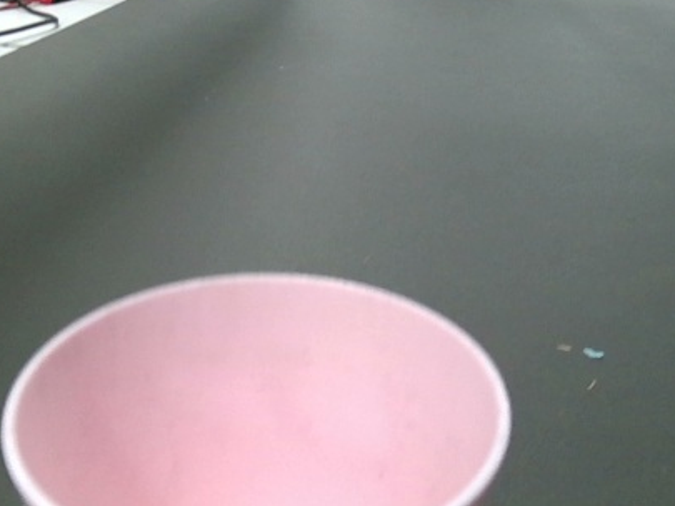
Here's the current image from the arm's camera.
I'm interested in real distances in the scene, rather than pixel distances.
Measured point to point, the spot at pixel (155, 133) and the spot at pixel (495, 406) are 0.357 m apart.
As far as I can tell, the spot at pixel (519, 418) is 0.213 m from the camera.
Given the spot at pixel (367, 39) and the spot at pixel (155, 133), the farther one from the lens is the spot at pixel (367, 39).
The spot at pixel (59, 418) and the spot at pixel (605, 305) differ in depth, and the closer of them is the spot at pixel (59, 418).
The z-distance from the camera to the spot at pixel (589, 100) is 0.535 m.
